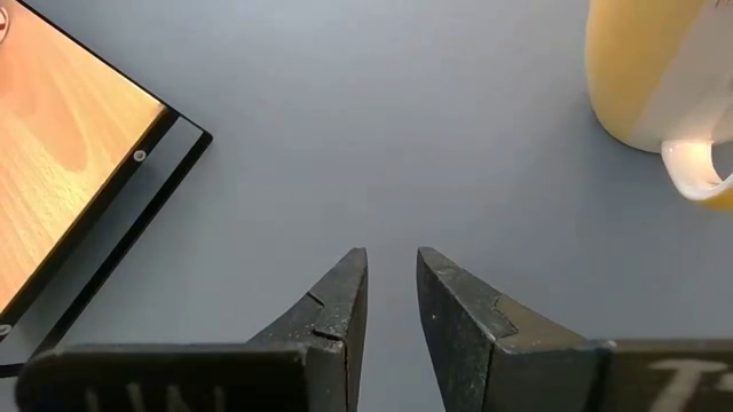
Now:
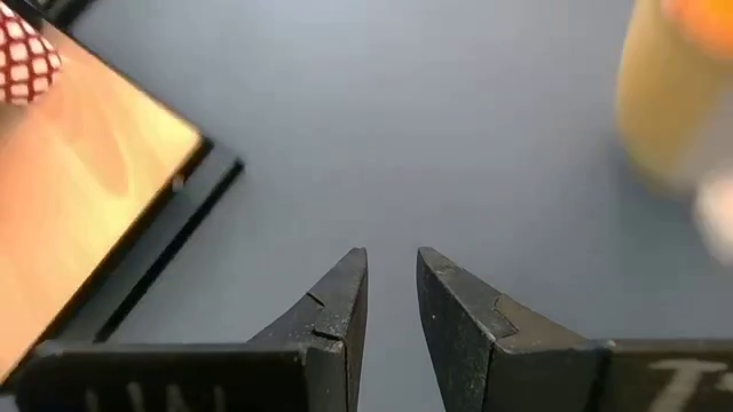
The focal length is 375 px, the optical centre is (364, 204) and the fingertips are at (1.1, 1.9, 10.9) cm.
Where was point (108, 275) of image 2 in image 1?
[66, 255]
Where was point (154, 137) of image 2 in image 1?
[113, 108]
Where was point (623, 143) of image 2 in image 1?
[591, 109]
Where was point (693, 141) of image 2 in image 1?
[658, 98]
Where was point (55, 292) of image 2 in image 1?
[7, 277]
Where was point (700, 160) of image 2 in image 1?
[664, 119]
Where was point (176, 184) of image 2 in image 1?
[139, 155]
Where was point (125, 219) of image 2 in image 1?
[84, 193]
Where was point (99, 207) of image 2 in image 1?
[54, 181]
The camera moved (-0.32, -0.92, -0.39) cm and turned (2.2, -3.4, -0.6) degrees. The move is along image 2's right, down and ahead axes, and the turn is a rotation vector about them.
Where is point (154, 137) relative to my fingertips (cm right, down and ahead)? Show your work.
Match in image 1: (113, 108)
Lens distortion: small
Without the rotation = (113, 108) rotated by (-2.2, 3.4, 0.6) degrees = (147, 124)
Shift in y = 124 - 137 = -13 px
Pixels from centre = 124 - 204 = -80 px
Depth = (focal length * move down - pixels from centre * move ahead) / shift = (375 * (-0.92) - (-80) * (-0.39)) / (-13) = (-345 - 31.2) / (-13) = -376.2 / (-13) = 28.9 cm
Right of the camera ~ -16.4 cm
Down from the camera ~ -5.2 cm
From the fingertips = (right, down, depth) - fingertips = (-16.4, -5.2, 28.9) - (1.1, 1.9, 10.9) = (-17.5, -7.1, 18.0) cm
Between the fingers? no
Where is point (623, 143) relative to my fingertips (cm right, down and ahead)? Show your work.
Match in image 1: (591, 109)
Lens distortion: small
Without the rotation = (591, 109) rotated by (-2.2, 3.4, 0.6) degrees = (621, 123)
Shift in y = 123 - 143 = -20 px
Pixels from centre = 123 - 204 = -81 px
Depth = (focal length * move down - pixels from centre * move ahead) / shift = (375 * (-0.92) - (-81) * (-0.39)) / (-20) = (-345 - 31.59) / (-20) = -376.59 / (-20) = 18.8 cm
Right of the camera ~ 13.2 cm
Down from the camera ~ -3.1 cm
From the fingertips = (right, down, depth) - fingertips = (13.2, -3.1, 18.8) - (1.1, 1.9, 10.9) = (12.1, -5.0, 7.9) cm
Between the fingers? no
